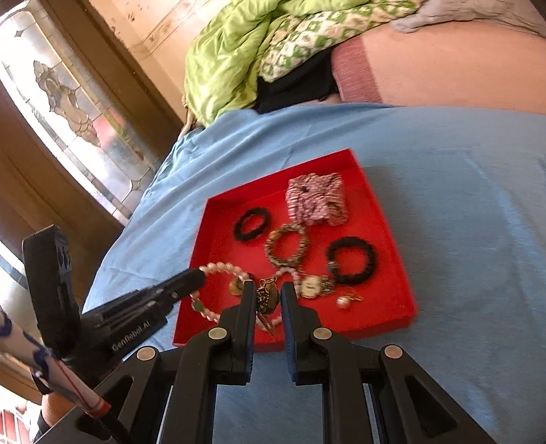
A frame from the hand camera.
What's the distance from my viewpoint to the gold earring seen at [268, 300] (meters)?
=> about 0.114 meters
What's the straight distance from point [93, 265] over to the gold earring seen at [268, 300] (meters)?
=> about 0.985 meters
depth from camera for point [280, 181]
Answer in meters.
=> about 0.340 meters
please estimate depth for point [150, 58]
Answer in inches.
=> about 32.9 inches
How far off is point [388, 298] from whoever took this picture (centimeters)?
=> about 18.5 centimeters
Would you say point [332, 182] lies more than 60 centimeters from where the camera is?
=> no
